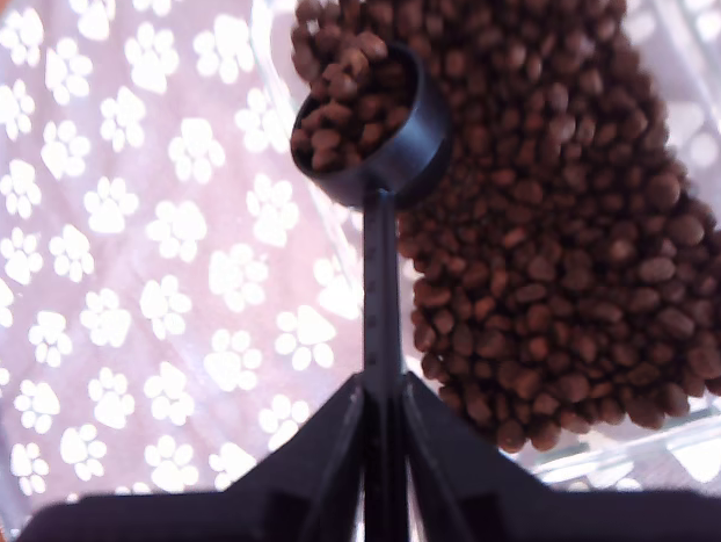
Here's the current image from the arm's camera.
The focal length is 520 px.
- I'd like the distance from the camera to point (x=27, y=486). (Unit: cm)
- Roughly 32.1 cm.
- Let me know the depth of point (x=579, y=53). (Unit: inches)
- It's roughly 6.3 in from the lens.
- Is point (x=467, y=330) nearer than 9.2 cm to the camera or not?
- Nope
